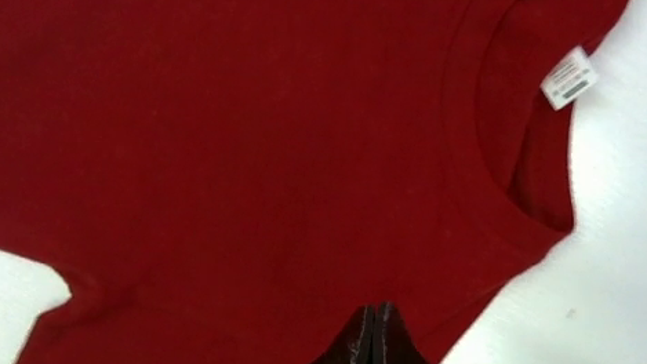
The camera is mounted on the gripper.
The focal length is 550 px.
### Rotate the picture 90 degrees anticlockwise: which edge, bottom or top, is the collar now closer to?
top

### Which side edge of the image is the collar not close to, right or left?
left

